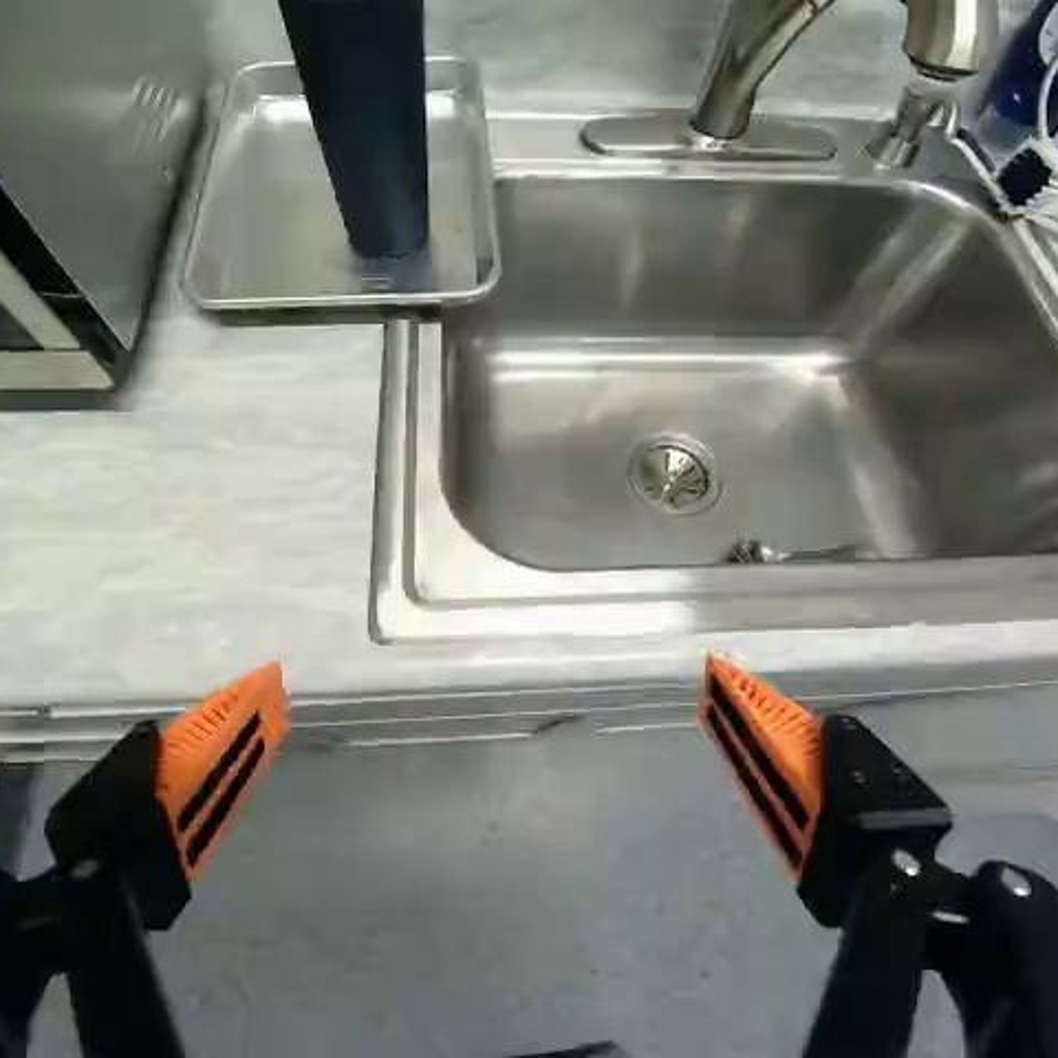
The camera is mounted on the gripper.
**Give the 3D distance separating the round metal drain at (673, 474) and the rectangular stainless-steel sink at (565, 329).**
22.0 cm

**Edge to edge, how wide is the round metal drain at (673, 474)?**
10.0 cm

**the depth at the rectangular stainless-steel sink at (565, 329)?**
63.7 cm

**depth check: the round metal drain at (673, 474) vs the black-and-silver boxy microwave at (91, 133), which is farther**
the round metal drain

